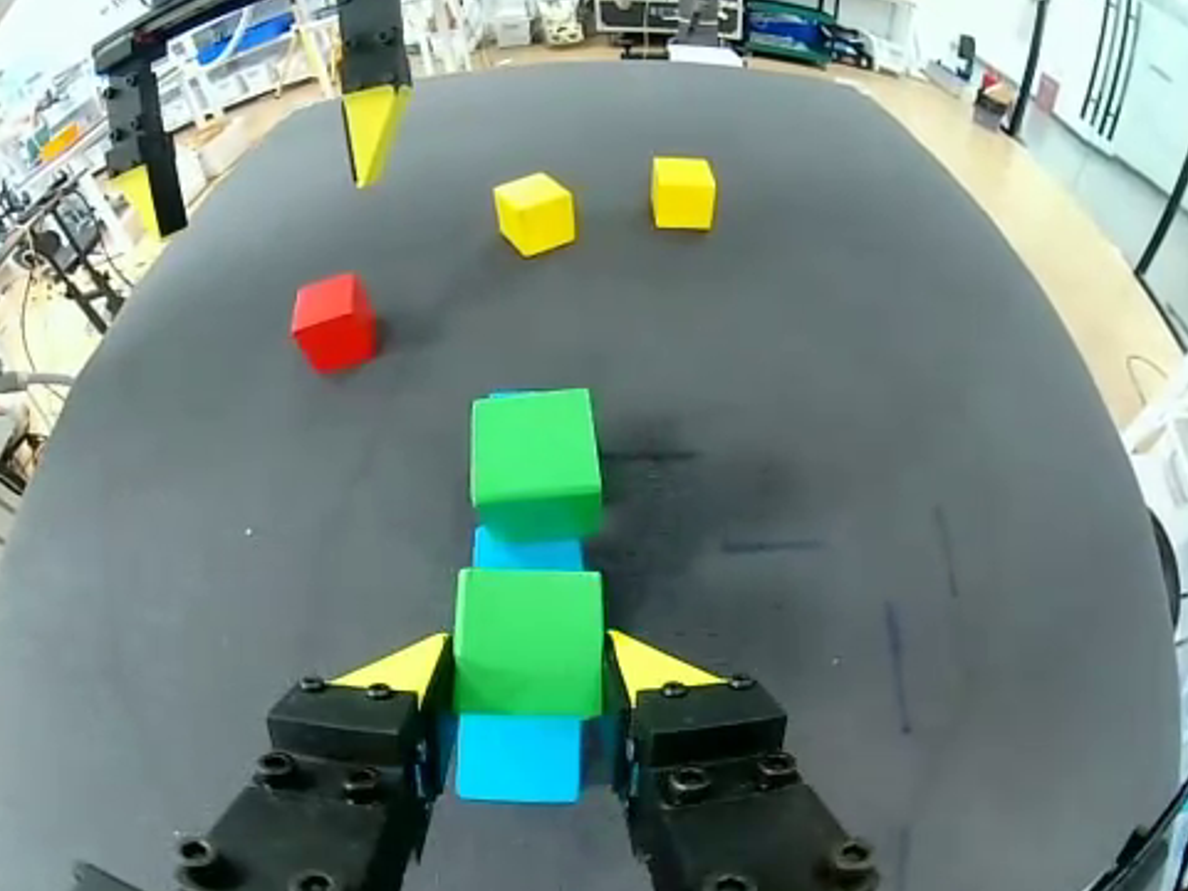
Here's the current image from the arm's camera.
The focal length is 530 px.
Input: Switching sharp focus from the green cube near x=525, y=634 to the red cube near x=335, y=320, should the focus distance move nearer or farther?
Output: farther
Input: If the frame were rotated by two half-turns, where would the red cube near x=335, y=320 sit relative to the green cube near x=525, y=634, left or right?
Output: left
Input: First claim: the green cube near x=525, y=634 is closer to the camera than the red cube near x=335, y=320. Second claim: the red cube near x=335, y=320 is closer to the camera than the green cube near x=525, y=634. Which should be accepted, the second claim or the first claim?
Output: the first claim
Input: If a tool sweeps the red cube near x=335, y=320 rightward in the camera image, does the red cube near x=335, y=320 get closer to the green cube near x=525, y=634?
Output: yes
